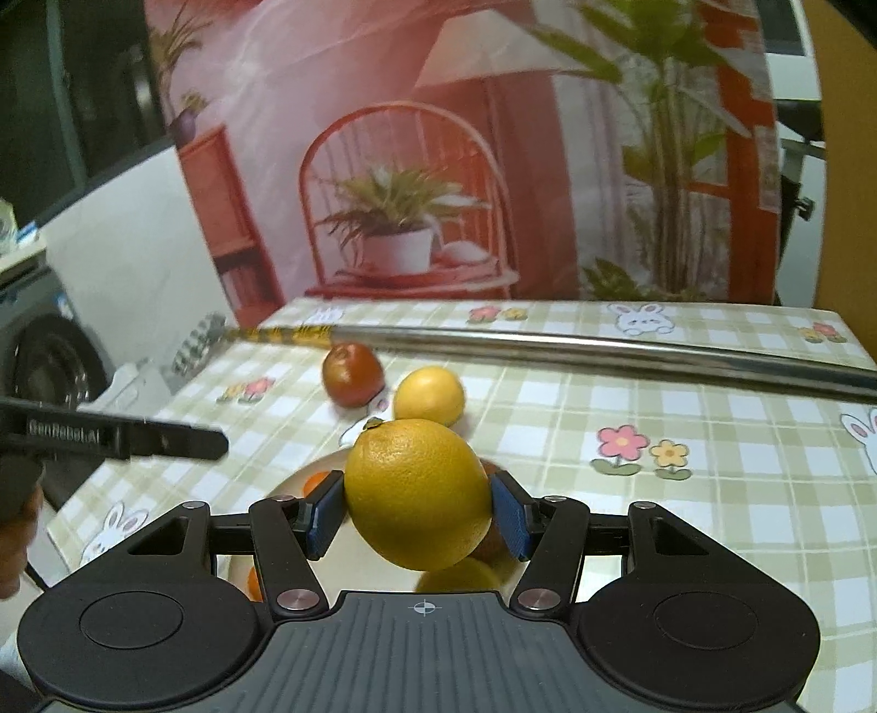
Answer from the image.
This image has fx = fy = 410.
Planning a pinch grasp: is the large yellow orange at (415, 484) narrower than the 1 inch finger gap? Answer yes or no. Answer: no
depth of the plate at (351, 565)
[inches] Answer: 9.8 inches
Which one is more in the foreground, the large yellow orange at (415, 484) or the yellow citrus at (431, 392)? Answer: the large yellow orange
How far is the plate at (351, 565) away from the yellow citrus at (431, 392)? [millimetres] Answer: 145 millimetres
